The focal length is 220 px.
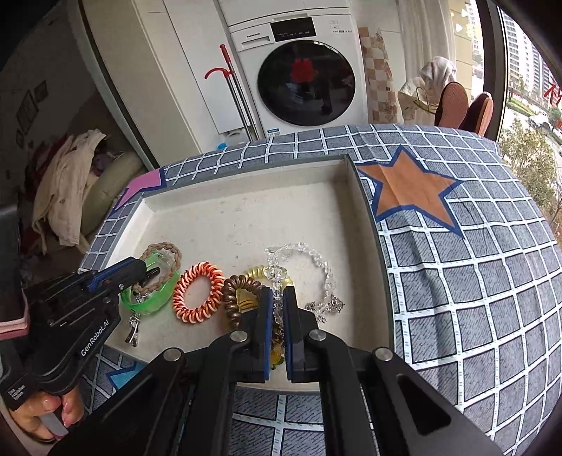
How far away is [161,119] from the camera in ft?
2.527

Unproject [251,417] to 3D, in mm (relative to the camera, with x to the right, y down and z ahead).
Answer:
(-16, 123, 112)

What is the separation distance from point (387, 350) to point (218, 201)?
244mm

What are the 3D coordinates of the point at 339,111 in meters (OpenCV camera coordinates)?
(0.341, -0.680, 0.961)

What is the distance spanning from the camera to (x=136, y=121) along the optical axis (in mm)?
757

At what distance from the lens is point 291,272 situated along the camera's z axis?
176 millimetres

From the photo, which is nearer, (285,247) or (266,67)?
(285,247)

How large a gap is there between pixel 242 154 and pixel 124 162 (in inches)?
36.19

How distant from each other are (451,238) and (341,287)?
0.119 meters

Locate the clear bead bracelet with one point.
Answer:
[316,260]

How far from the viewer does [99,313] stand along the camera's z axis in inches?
3.82

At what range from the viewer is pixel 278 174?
0.234m

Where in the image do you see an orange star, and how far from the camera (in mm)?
(407, 189), 200 mm

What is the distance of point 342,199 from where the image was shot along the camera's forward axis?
21.2 cm

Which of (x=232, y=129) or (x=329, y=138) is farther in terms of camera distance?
(x=232, y=129)

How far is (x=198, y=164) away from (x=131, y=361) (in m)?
0.320

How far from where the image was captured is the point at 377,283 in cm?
13.0

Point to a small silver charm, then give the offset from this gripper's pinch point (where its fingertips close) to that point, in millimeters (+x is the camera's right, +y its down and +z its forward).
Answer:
(325, 307), offset (36, 13, 21)

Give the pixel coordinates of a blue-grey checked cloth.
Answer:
(474, 298)

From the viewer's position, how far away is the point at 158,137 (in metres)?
0.843

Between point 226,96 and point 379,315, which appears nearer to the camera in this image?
point 379,315
